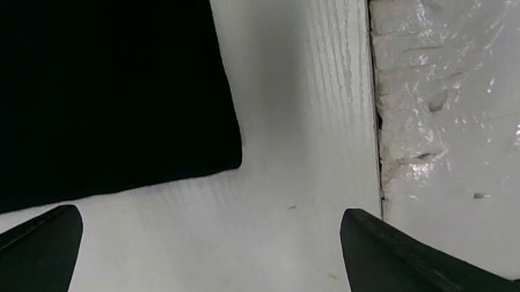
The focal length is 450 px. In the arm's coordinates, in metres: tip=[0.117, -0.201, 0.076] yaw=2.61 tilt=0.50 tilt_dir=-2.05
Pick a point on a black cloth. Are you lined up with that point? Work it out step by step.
Black cloth: at (42, 67)
Where the gripper would land: (218, 152)
Offset right in the picture ≈ -0.075 m
Offset up in the picture ≈ 0.038 m
Picture right, in the arm's axes = (cos(yaw), sin(yaw)) = (cos(2.61), sin(2.61)) = (-0.862, 0.507)
Picture up, in the arm's axes = (-sin(yaw), cos(yaw)) = (-0.507, -0.862)
Move = offset right × picture right + offset up × picture up = -0.075 × (-0.862, 0.507) + 0.038 × (-0.507, -0.862) = (0.045, -0.071) m
Target = tip + move = (0.117, -0.201) + (0.045, -0.071) = (0.162, -0.272) m
Length of the move = √(0.045² + (-0.071)²) = 0.084 m
Lined up (within 0.02 m)? 0.084 ≥ 0.02, so no
